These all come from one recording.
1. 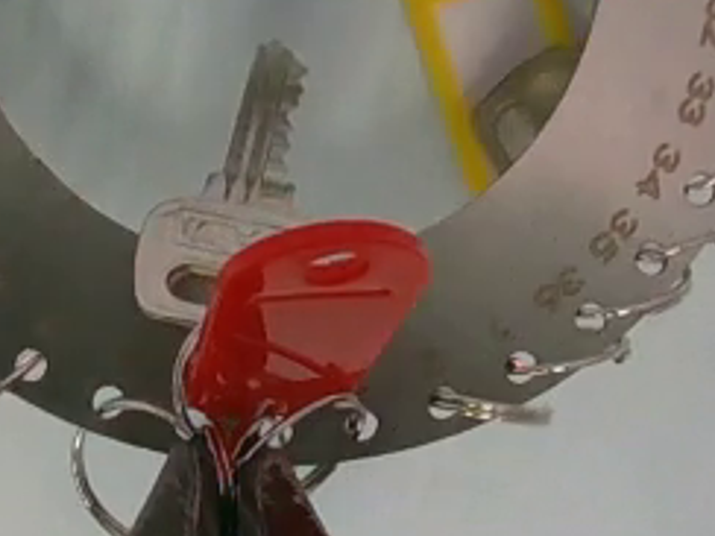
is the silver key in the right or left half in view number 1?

left

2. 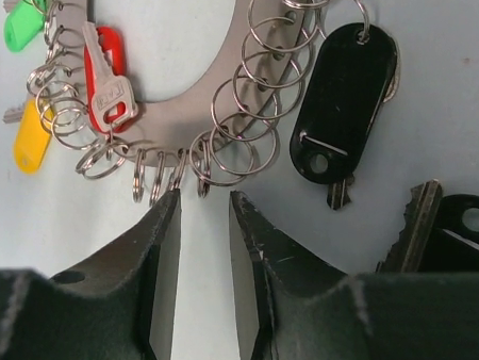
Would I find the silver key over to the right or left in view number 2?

left

